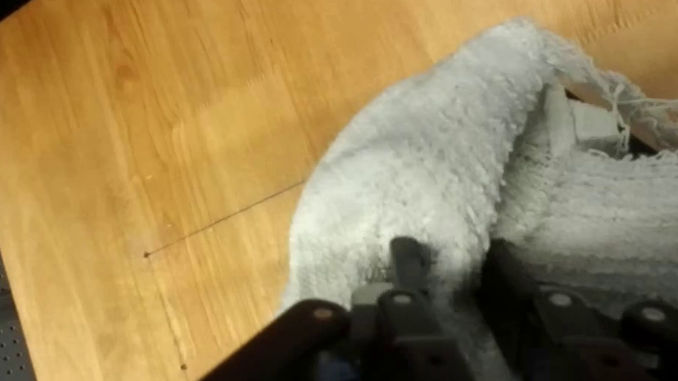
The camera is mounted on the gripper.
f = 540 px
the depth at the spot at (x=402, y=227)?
Looking through the camera, the spot at (x=402, y=227) is about 6.3in away.
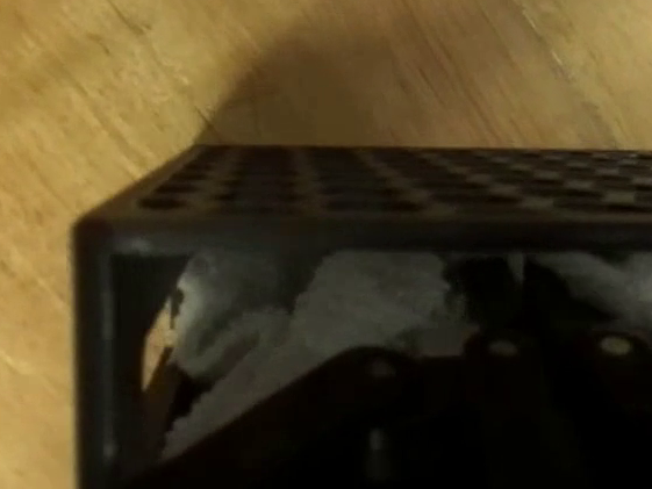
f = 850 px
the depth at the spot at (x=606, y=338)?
Looking through the camera, the spot at (x=606, y=338) is about 5.1in away.
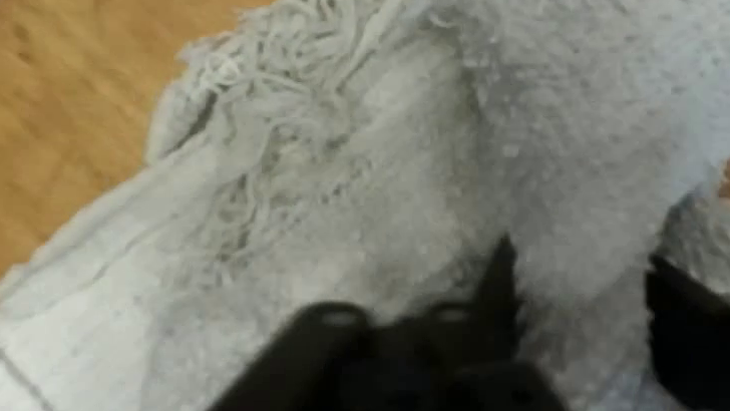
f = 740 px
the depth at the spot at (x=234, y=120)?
Looking through the camera, the spot at (x=234, y=120) is about 6.9in away.
